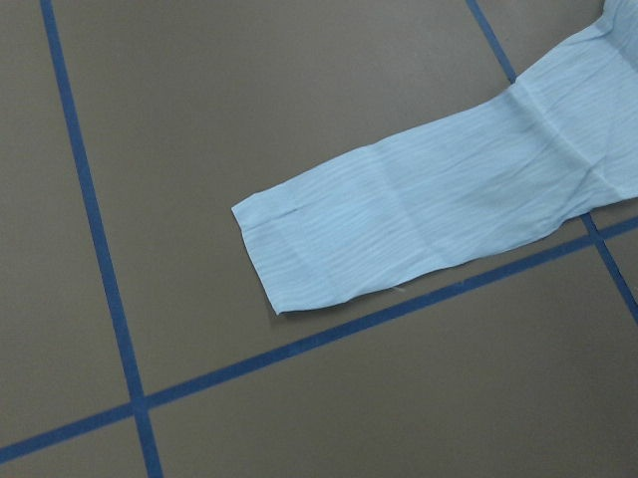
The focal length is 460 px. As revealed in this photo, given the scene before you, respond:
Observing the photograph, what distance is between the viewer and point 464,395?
14.10 inches

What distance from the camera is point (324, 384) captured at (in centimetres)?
35.3

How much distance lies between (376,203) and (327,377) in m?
0.149

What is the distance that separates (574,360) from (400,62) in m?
0.306

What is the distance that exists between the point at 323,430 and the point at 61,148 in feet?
1.032

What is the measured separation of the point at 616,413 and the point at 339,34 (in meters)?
0.408

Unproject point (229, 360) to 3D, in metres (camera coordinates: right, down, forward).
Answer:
(-0.068, 0.091, 0.352)

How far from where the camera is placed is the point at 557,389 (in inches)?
14.37

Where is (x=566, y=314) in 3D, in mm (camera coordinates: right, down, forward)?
(205, 60, 384)

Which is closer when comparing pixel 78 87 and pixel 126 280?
pixel 126 280

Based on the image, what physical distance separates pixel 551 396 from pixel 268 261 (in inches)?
9.74

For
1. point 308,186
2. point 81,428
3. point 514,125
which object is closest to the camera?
point 81,428

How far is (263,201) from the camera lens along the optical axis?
0.389m

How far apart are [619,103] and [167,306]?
45.9cm

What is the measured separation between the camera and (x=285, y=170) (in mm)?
402

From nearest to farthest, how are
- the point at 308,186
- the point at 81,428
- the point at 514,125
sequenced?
the point at 81,428 → the point at 308,186 → the point at 514,125

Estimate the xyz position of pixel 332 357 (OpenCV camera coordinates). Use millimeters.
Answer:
(10, 89, 359)

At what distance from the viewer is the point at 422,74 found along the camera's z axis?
1.449 feet

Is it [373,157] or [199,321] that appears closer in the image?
[199,321]

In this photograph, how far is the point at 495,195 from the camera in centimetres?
40.8

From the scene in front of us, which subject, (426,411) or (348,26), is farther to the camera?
(348,26)

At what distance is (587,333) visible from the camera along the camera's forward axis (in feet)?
1.247

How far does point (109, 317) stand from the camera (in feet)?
1.163
